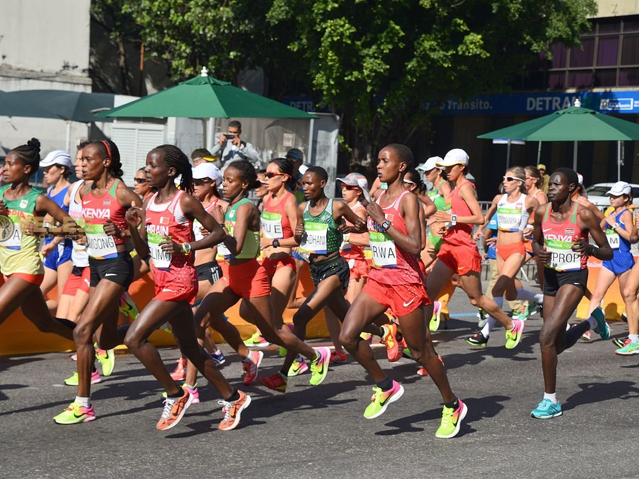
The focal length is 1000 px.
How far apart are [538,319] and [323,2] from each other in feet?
50.4

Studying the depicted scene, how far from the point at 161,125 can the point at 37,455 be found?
1820 centimetres

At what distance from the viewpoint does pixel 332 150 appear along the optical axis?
24357 millimetres

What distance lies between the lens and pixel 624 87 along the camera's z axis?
3222 cm

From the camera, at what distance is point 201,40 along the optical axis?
3130 centimetres

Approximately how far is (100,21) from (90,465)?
3322 centimetres

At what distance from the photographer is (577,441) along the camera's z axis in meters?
6.64

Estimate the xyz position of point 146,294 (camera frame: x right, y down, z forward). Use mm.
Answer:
(-1755, 560, 10211)

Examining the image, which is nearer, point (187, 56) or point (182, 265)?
point (182, 265)

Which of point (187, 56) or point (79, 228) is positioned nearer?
point (79, 228)

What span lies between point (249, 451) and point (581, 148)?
30.6 meters

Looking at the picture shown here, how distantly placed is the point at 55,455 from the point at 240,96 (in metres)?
8.09

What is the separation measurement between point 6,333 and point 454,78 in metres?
19.8

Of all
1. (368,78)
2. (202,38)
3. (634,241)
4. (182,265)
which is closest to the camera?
(182,265)

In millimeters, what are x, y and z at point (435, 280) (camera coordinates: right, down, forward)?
(1111, 388, 9549)

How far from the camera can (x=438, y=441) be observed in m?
6.60

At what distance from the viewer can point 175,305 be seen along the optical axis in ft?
21.3

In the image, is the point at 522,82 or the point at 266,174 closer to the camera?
the point at 266,174

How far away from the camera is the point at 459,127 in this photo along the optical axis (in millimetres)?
37622

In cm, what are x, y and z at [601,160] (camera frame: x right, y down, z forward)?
(965, -270, 3416)

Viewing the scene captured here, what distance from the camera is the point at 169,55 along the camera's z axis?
33036 mm

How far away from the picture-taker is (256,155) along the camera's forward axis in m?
15.1

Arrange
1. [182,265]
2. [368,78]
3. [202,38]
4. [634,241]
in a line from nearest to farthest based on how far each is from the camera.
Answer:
[182,265]
[634,241]
[368,78]
[202,38]
